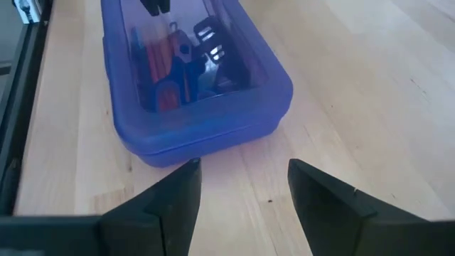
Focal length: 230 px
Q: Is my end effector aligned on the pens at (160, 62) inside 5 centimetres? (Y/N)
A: N
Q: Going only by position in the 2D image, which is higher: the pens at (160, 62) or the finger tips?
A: the pens at (160, 62)
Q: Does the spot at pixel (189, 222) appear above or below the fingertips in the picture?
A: below
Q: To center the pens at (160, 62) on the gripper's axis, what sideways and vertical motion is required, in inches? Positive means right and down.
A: -3.0, -1.4
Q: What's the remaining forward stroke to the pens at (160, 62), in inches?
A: 5.4
